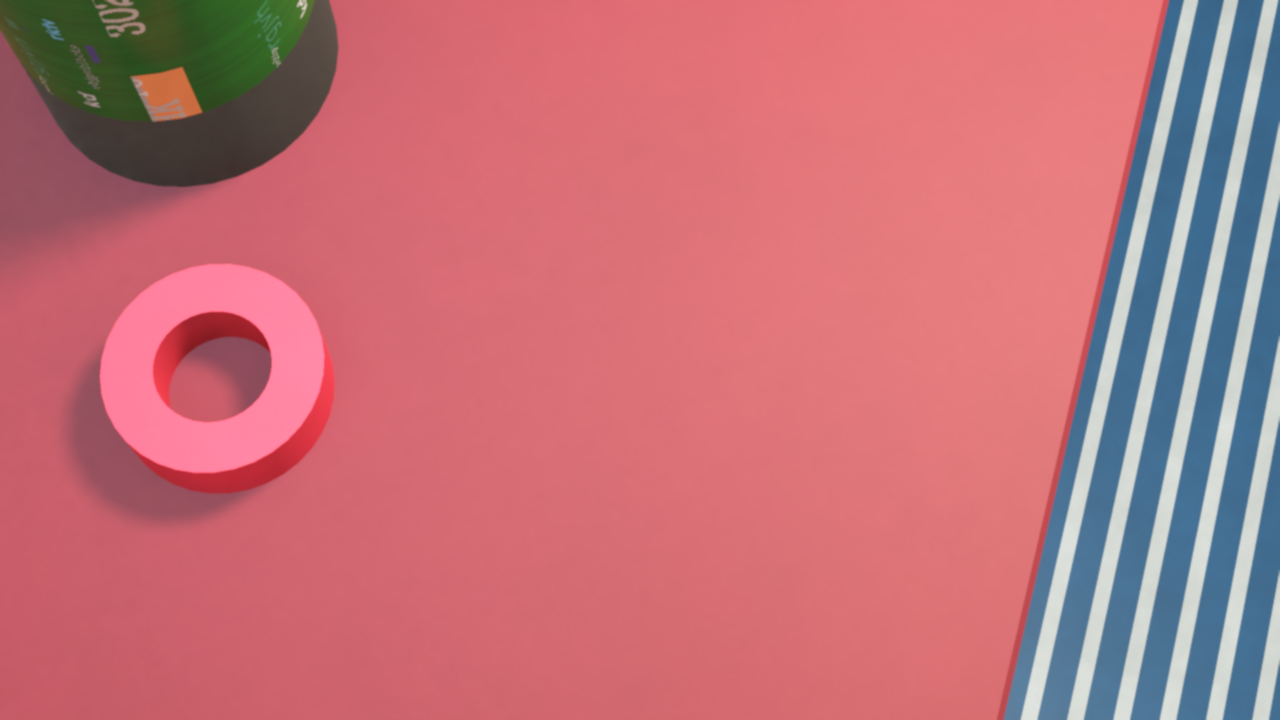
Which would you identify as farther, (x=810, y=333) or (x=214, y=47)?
(x=810, y=333)

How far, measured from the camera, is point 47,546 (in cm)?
50.8

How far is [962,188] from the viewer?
548 millimetres

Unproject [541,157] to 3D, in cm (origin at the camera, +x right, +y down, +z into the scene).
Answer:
(-2.9, -5.9, 55.1)

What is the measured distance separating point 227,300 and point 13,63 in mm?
114

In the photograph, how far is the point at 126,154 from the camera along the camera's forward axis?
531 millimetres

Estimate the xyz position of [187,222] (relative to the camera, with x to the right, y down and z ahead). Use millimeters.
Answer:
(-130, -40, 543)

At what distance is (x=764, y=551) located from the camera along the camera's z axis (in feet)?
1.669

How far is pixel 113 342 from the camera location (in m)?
0.509

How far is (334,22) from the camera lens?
561 mm

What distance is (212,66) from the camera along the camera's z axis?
494 millimetres

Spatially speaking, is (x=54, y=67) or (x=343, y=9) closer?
(x=54, y=67)

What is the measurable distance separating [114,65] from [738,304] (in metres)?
0.181

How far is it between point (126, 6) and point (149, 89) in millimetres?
40

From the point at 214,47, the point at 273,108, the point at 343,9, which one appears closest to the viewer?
the point at 214,47

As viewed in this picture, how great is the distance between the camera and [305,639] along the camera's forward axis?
0.500 metres

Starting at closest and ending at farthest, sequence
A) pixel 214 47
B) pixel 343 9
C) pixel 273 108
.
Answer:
pixel 214 47 → pixel 273 108 → pixel 343 9

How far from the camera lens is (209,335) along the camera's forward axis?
527 mm

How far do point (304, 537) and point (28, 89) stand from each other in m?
0.164

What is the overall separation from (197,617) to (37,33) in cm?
15.7

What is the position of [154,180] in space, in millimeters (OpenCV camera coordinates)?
(-140, -52, 544)

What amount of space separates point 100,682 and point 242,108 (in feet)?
0.521

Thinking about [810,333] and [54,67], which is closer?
[54,67]
